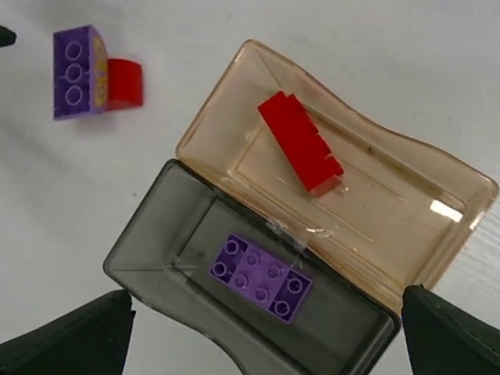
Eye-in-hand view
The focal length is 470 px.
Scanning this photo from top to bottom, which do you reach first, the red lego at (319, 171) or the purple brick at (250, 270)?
the red lego
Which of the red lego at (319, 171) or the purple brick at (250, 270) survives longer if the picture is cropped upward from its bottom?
the red lego
